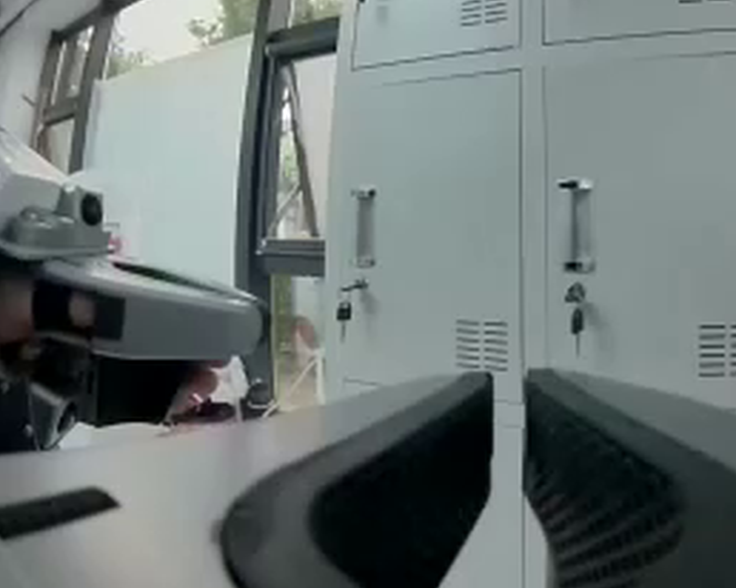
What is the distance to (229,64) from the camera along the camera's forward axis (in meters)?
2.062

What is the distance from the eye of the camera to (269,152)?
1868 mm

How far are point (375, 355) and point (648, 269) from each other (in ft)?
1.237

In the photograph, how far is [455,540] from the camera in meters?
0.093

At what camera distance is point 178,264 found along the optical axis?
2349 millimetres

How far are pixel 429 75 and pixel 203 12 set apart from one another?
8.136 ft

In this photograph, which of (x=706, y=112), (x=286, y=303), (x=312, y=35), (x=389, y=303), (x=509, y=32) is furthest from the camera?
(x=286, y=303)

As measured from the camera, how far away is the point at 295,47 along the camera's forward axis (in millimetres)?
1666

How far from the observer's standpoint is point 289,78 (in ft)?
5.966

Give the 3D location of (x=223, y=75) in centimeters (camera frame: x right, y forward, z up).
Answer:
(-80.1, 208.4, 106.7)

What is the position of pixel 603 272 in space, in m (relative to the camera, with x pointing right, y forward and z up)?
(0.262, 0.442, 0.013)

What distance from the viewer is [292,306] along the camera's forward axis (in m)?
1.987

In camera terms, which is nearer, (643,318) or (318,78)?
(643,318)

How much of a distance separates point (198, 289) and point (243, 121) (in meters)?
1.857

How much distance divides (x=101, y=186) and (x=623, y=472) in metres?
3.420

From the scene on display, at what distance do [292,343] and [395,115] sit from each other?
1557mm

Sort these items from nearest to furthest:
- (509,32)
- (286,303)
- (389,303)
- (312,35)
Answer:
1. (509,32)
2. (389,303)
3. (312,35)
4. (286,303)

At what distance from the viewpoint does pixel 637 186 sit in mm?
405

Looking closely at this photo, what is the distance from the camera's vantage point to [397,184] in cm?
57.6

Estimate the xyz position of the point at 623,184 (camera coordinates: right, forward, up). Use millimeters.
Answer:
(284, 414, 113)

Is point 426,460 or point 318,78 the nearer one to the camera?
point 426,460

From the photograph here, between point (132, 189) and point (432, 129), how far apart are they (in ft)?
8.522

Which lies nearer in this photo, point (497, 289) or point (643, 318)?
point (643, 318)
